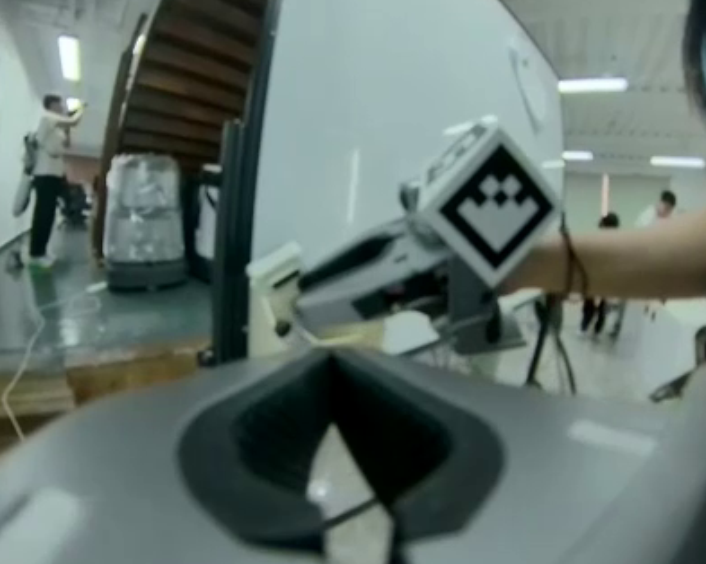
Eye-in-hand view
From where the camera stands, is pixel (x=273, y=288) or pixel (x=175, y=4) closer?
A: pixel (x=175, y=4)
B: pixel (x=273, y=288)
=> B
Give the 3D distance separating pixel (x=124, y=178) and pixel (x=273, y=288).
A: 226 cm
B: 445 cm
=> A
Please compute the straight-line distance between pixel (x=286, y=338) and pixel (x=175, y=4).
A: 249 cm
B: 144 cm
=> A
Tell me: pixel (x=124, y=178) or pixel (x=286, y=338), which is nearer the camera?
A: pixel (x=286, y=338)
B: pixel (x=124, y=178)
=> A
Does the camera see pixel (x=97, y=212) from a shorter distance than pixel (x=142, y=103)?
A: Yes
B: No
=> B
